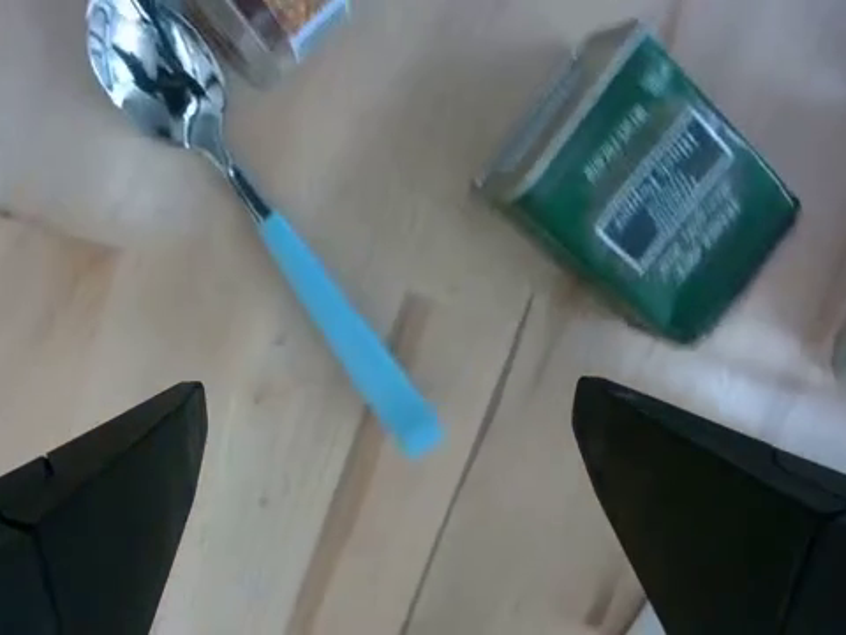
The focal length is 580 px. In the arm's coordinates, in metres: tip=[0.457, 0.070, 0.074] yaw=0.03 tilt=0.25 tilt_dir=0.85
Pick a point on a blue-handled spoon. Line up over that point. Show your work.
Blue-handled spoon: pixel (300, 290)
Going straight down, the gripper lands at: (347, 337)
Gap right in the picture ≈ -0.015 m
Gap up in the picture ≈ 0.014 m
Picture right, in the arm's axes = (cos(yaw), sin(yaw)) = (cos(0.03), sin(0.03)) = (1.000, 0.030)
Picture up, in the arm's axes = (-sin(yaw), cos(yaw)) = (-0.030, 1.000)
Move = gap right × picture right + gap up × picture up = -0.015 × (1.000, 0.030) + 0.014 × (-0.030, 1.000) = (-0.015, 0.014) m
New position = tip + move = (0.457, 0.070) + (-0.015, 0.014) = (0.442, 0.084) m
Length of the move = √((-0.015)² + 0.014²) = 0.021 m
Lined up already (within 0.02 m)? 0.021 ≥ 0.02, so no
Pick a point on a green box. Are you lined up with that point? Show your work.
Green box: pixel (642, 177)
Going straight down, the gripper lands at: (347, 337)
Gap right in the picture ≈ 0.079 m
Gap up in the picture ≈ 0.048 m
Picture right, in the arm's axes = (cos(yaw), sin(yaw)) = (cos(0.03), sin(0.03)) = (1.000, 0.030)
Picture up, in the arm's axes = (-sin(yaw), cos(yaw)) = (-0.030, 1.000)
Move = gap right × picture right + gap up × picture up = 0.079 × (1.000, 0.030) + 0.048 × (-0.030, 1.000) = (0.078, 0.050) m
New position = tip + move = (0.457, 0.070) + (0.078, 0.050) = (0.535, 0.120) m
Length of the move = √(0.078² + 0.050²) = 0.093 m
Lined up (within 0.02 m)? 0.093 ≥ 0.02, so no
